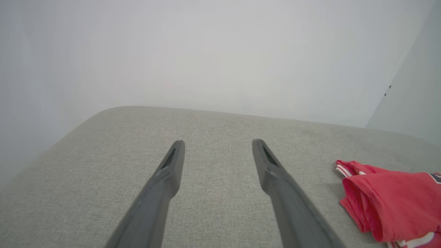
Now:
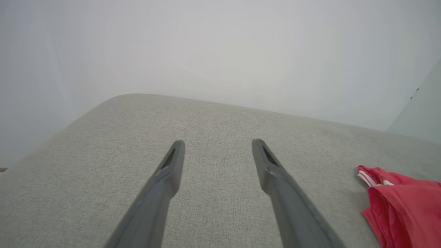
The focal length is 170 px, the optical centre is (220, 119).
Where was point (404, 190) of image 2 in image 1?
[374, 179]
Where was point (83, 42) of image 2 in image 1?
[69, 58]
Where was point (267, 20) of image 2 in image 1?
[247, 31]
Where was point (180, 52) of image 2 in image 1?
[166, 64]
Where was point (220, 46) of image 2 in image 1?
[204, 57]
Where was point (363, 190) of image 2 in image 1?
[339, 182]
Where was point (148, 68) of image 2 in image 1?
[135, 81]
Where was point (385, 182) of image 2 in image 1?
[360, 172]
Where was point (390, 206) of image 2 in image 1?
[361, 192]
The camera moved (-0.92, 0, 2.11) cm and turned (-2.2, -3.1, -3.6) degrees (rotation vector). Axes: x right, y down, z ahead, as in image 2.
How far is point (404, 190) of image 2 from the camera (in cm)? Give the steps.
Same point in image 1: (374, 179)
Lens distortion: too large to triangulate
Estimated depth ≈ 20.1 cm
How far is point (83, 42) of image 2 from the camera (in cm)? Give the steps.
Same point in image 1: (69, 58)
Lens distortion: too large to triangulate
Estimated depth ≈ 55.9 cm
